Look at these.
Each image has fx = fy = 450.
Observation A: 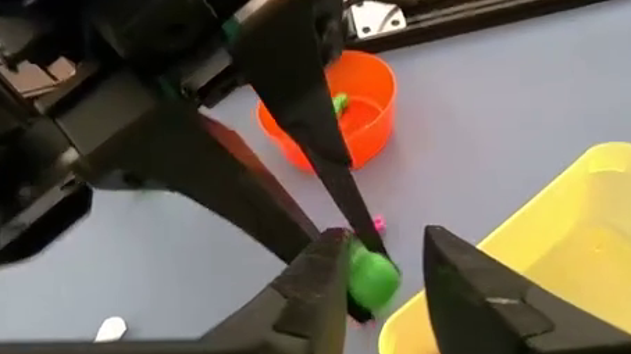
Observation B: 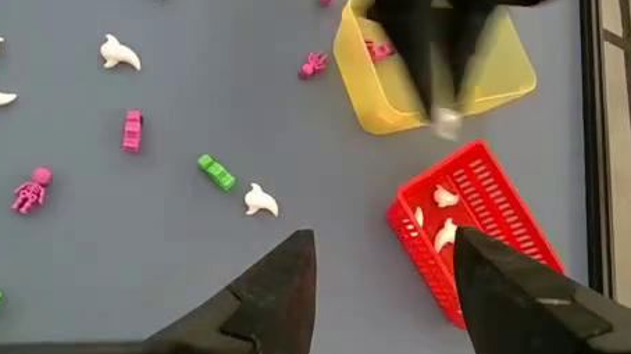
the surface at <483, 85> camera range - 505 mm
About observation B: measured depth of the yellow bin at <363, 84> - 413 mm
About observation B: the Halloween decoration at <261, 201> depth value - 382 mm
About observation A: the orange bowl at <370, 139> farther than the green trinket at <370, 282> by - 235 mm
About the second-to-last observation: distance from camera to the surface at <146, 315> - 336 mm
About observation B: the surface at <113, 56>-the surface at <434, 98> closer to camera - the surface at <434, 98>
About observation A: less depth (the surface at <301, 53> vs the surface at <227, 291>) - the surface at <301, 53>
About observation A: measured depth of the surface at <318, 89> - 118 mm
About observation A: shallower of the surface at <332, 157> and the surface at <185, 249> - the surface at <332, 157>
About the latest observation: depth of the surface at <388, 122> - 403 mm
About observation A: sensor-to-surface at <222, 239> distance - 364 mm
